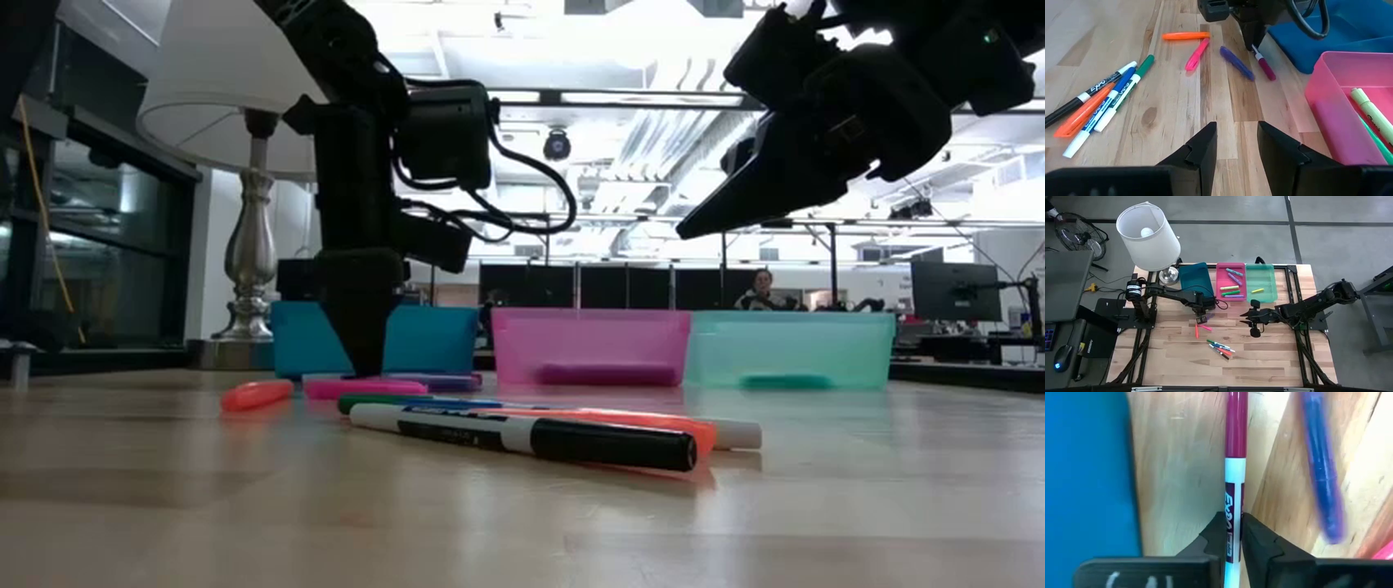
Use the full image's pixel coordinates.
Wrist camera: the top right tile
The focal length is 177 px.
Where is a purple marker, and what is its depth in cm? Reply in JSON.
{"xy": [1236, 63], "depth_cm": 29.9}
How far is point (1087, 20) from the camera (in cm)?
33.1
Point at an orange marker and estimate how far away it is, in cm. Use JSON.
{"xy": [1185, 36], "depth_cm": 32.4}
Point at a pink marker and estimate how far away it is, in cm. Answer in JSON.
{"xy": [1196, 53], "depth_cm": 29.8}
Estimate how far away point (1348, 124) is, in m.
0.194
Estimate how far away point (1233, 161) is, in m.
0.206
